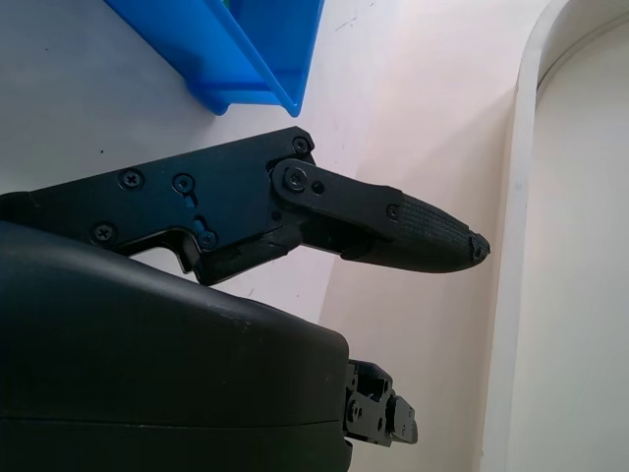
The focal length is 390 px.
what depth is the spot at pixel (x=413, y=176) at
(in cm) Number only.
80.7
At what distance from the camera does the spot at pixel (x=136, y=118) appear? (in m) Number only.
0.234
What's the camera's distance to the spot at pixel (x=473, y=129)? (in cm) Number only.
79.2
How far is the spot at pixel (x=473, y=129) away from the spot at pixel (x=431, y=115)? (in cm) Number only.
9.4
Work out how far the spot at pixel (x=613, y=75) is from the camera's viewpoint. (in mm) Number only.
700
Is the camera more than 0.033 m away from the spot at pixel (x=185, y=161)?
Yes.
